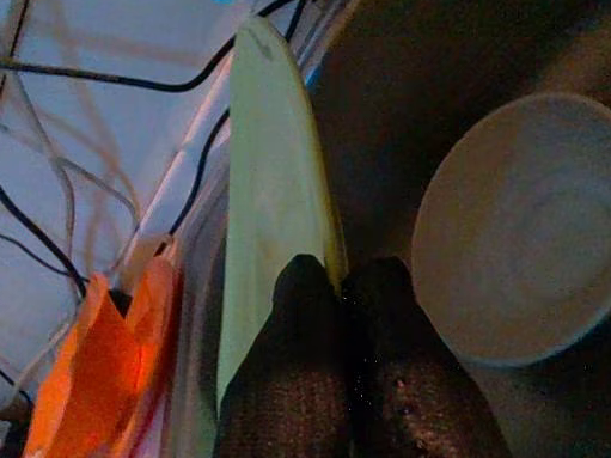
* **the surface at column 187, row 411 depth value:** 12.3 inches
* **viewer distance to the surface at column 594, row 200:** 11.1 inches
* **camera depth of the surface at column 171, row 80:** 17.6 inches
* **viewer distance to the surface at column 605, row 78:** 13.0 inches
